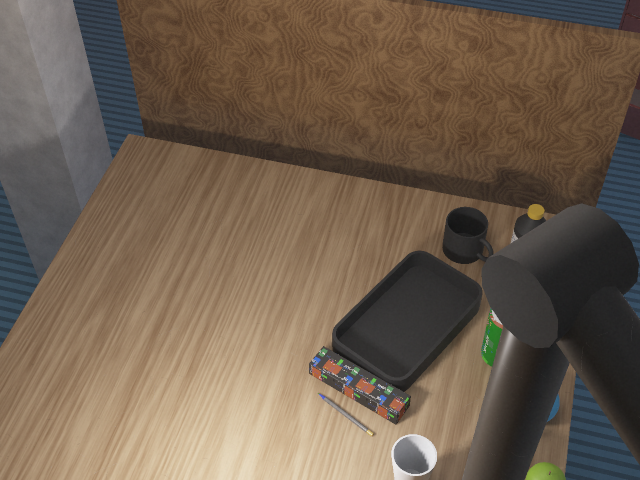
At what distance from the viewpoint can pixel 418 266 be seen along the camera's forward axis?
6.157ft

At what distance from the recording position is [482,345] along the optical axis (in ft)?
5.635

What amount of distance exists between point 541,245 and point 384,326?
0.923 m

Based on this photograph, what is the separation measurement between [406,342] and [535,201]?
543mm

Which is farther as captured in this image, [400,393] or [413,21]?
[413,21]

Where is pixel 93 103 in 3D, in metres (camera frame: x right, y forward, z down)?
(-0.624, 2.519, -0.376)

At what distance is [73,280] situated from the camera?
1.864 metres

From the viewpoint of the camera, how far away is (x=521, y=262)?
2.823 ft

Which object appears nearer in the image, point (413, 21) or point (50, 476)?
point (50, 476)

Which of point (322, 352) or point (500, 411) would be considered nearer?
point (500, 411)

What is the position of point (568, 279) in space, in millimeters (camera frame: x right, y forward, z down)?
(233, 857, 37)

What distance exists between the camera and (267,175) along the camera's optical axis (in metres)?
2.055

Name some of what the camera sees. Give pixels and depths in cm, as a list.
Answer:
- tray (407, 319): 179.0 cm
- box (359, 385): 165.4 cm

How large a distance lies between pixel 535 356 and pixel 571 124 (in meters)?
1.044

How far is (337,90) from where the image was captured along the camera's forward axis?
199.7cm

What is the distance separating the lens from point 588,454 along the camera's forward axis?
2519mm

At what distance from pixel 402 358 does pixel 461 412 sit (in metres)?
0.152

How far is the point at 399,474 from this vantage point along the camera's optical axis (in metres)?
1.492
